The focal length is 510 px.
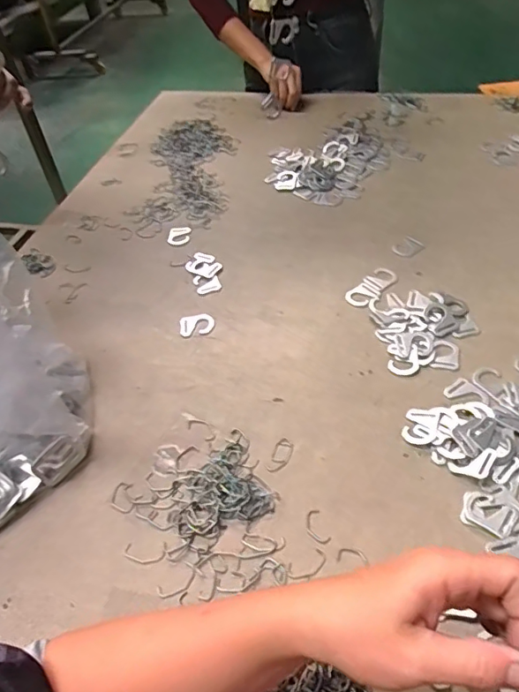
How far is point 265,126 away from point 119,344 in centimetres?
66.8

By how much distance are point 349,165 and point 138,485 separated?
27.61 inches

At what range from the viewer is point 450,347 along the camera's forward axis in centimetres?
62.1

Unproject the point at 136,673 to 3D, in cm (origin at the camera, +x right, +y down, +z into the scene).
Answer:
(-6.9, 18.2, 28.6)

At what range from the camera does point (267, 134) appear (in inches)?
42.63

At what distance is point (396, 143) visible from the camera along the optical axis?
1.004 m

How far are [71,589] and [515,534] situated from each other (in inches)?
15.89

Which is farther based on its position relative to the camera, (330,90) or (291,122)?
(330,90)

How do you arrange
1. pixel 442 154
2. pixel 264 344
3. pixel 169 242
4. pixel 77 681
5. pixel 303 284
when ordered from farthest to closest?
pixel 442 154 → pixel 169 242 → pixel 303 284 → pixel 264 344 → pixel 77 681

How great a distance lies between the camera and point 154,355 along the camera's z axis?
64.7 centimetres

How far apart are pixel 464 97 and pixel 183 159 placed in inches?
24.27

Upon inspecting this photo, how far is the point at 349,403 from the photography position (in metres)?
0.573

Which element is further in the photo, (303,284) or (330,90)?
(330,90)

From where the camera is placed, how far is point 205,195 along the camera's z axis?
0.928 m

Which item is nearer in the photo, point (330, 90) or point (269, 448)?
point (269, 448)

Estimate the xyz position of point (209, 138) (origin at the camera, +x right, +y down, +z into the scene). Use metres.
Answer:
(-0.107, -0.445, 1.098)

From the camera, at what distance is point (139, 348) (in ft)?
2.171

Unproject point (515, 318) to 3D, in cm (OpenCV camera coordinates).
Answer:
(31.8, -3.5, 63.7)

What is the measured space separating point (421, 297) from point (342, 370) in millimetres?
156

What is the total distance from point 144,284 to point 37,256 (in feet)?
0.646

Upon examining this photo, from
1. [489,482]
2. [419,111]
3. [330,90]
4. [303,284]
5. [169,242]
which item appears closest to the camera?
[489,482]

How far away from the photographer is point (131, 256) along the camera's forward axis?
2.724 feet

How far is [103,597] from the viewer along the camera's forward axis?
0.464 metres
